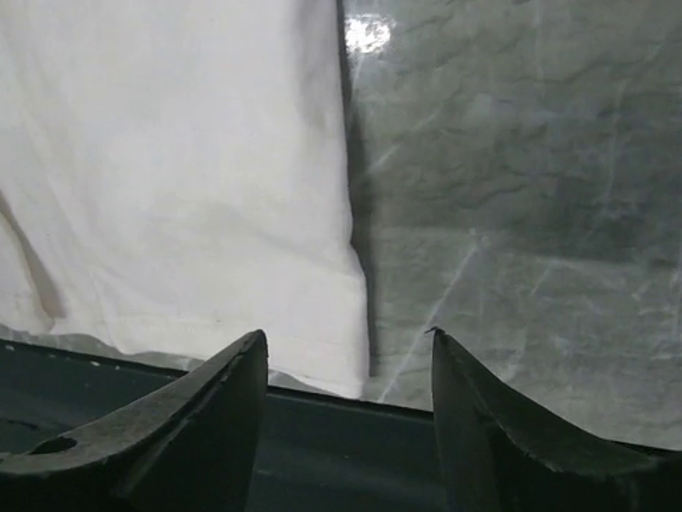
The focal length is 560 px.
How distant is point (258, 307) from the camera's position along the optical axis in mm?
212

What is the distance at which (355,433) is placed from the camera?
250mm

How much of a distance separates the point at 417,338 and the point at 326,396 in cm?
6.0

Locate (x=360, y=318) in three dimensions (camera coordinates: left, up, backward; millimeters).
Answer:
(-7, -22, -200)

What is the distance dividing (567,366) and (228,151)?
0.448ft

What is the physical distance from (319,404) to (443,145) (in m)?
0.14

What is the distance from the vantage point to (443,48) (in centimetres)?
14.1

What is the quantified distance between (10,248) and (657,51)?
0.25m

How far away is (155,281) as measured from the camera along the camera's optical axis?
22.3cm

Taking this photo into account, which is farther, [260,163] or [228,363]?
[260,163]

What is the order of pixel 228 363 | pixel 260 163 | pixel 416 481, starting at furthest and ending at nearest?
1. pixel 416 481
2. pixel 260 163
3. pixel 228 363

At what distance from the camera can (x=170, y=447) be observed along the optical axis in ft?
0.26

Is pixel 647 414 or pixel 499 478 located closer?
pixel 499 478

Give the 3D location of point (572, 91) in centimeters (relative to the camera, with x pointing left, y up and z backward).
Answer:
(-5.8, 4.1, -13.8)

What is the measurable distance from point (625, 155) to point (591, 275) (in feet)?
0.13

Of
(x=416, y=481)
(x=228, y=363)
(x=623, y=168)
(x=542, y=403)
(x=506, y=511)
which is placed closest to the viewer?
(x=506, y=511)

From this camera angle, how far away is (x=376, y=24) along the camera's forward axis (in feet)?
0.47

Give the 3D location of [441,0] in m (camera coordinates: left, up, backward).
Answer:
(-0.024, 0.061, -0.135)

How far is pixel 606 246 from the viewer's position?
160mm

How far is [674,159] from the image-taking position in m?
0.14

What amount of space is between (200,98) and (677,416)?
194mm

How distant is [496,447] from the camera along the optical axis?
7.4cm

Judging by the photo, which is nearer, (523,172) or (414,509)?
(523,172)
